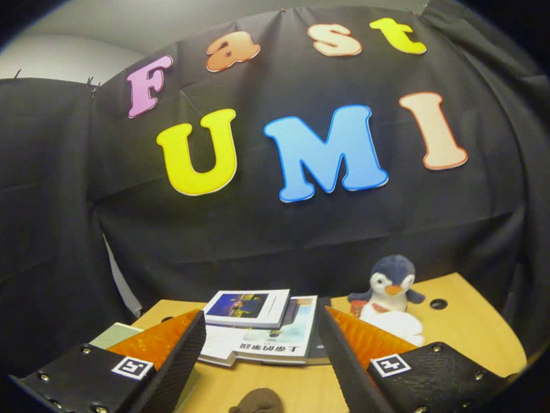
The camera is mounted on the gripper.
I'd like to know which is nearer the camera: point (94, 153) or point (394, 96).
It looks like point (394, 96) is nearer.

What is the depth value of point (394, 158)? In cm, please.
The camera is 62.1 cm from point (394, 158).

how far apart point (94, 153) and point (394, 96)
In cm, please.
About 141.2 cm apart.

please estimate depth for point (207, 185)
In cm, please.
77.1 cm, roughly.

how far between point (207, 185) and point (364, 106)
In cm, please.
roughly 61.0 cm

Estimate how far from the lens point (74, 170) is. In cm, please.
I'd say 82.2 cm.

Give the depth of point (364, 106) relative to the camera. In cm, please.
Estimated at 62.8 cm.

